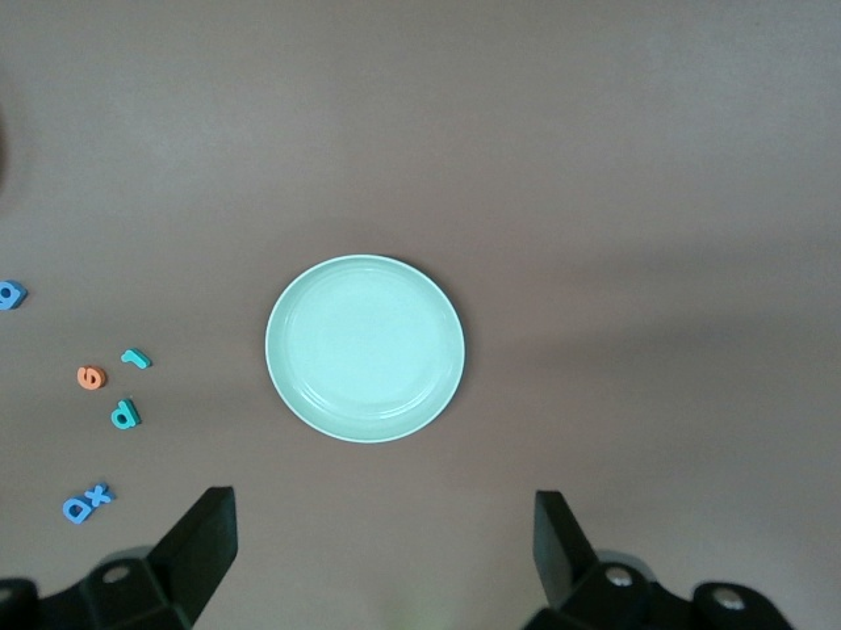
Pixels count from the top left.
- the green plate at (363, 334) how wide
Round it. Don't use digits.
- twenty centimetres
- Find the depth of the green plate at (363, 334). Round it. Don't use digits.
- fifty-three centimetres
